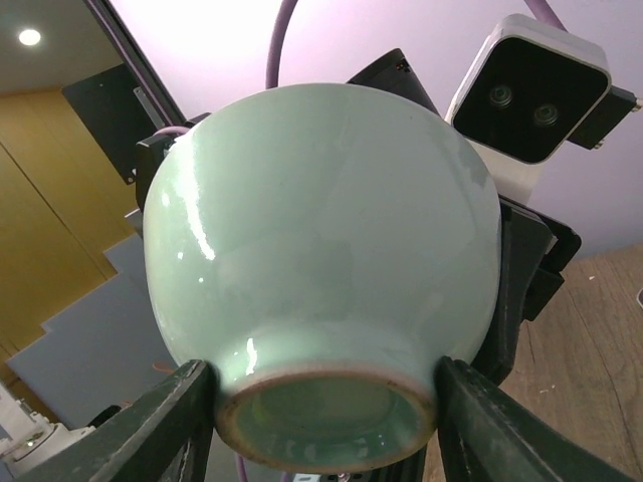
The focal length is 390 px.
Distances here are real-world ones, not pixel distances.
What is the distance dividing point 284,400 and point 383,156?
0.205 ft

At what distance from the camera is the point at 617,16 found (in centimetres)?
48.0

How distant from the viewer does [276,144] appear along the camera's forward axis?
9.1 cm

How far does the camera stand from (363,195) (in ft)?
0.29

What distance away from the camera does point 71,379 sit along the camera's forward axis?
2.61 m

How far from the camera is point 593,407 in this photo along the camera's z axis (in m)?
0.36

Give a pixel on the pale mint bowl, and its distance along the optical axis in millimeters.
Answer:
(322, 230), 83 millimeters

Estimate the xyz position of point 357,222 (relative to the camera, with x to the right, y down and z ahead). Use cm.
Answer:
(0.8, -0.4, 8.5)

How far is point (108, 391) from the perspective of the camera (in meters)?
2.73

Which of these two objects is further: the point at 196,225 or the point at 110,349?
the point at 110,349

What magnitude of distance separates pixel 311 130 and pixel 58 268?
3.22 metres

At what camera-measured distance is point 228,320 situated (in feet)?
0.28

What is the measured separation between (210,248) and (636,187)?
26.38 inches

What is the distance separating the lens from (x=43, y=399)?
2487 mm

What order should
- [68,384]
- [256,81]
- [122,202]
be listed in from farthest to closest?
1. [122,202]
2. [68,384]
3. [256,81]

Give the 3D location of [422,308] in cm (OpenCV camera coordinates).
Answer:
(2.3, 1.5, 8.8)

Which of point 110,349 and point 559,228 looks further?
point 110,349

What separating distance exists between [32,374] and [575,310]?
304.2 cm
